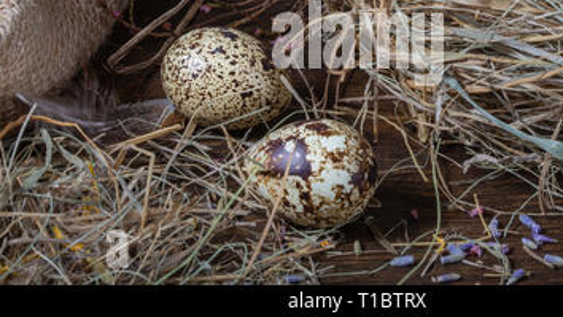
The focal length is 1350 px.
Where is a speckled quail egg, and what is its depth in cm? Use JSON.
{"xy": [315, 172], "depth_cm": 33.8}
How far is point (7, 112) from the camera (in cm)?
37.8
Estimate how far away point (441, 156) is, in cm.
37.9
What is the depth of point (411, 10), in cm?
36.8
